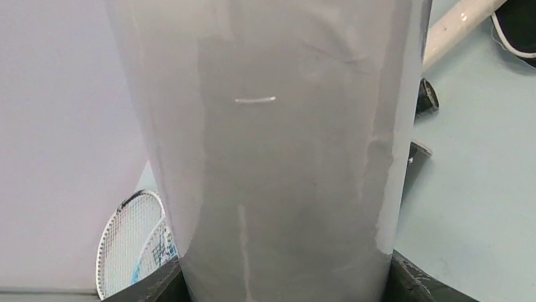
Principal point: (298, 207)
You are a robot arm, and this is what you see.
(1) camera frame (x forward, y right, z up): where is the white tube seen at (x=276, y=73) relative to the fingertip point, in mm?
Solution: (-81, -2, 41)
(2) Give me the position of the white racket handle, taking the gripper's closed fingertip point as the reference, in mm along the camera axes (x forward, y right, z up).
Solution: (176, 119, 155)
